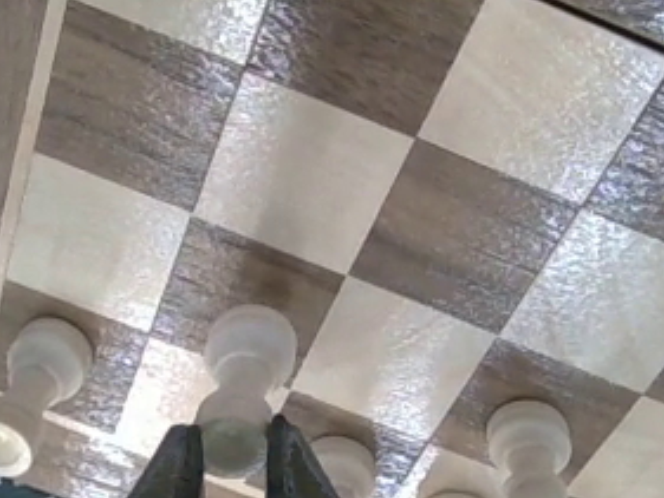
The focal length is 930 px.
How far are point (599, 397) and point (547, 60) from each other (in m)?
0.07

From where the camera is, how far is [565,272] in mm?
167

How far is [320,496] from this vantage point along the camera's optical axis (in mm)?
109

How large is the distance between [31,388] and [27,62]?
0.06 meters

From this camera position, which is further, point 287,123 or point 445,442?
point 445,442

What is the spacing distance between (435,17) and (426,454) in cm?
9.0

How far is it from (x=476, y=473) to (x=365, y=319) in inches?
1.75

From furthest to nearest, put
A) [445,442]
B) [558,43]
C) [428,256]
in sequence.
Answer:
[445,442] → [428,256] → [558,43]

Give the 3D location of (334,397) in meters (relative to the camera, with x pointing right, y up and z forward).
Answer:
(0.000, -0.030, 0.187)

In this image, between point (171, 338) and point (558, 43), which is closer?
point (558, 43)

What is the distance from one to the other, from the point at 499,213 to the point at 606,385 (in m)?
0.04

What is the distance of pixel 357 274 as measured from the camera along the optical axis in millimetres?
172

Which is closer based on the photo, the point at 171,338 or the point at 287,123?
the point at 287,123

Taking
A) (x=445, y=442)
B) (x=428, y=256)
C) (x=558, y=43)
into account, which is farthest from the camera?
(x=445, y=442)

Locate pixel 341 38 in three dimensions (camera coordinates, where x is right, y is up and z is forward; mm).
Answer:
(1, 33, 150)

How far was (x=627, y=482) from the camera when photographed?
7.50 inches

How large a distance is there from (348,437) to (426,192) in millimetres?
59

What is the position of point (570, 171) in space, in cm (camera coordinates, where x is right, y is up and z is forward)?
(3.9, 1.3, 15.8)

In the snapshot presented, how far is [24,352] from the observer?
0.18m

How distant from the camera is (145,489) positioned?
0.11m

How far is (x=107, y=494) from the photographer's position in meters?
0.21

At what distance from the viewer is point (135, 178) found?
0.545ft

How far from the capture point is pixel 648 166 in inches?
6.14
